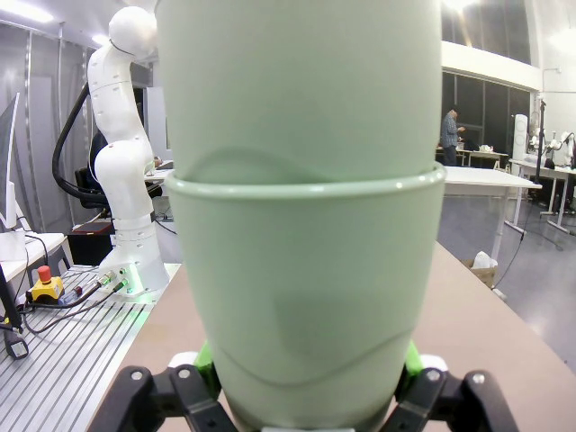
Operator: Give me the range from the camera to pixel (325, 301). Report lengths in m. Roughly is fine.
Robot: Close to 0.07 m.
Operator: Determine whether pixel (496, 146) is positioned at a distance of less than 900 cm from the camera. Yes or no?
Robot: yes
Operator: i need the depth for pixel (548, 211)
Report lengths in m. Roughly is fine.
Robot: About 4.02 m from the camera.
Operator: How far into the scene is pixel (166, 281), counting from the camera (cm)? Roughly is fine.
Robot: It's 84 cm away.
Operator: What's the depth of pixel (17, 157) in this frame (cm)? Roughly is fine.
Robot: Around 248 cm.
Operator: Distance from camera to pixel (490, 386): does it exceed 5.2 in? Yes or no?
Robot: no
